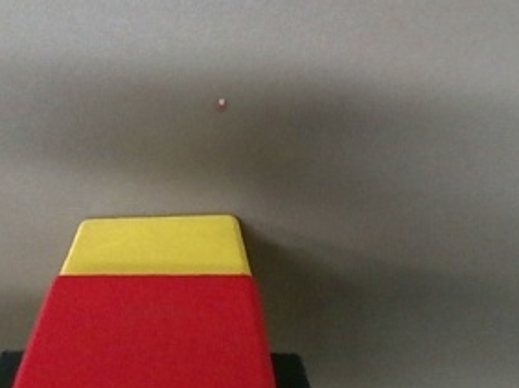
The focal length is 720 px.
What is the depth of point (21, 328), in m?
0.23
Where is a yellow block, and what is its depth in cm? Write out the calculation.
Location: (177, 243)
Opposite edges: (72, 245), (243, 245)
Size in pixels = 243 - 72 = 171 px
Actual size: about 4.8 cm
Depth = focal length * actual size / size in pixels = 720 * 4.8 / 171 = 20.2 cm
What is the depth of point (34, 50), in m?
0.21
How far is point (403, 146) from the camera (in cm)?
22.3
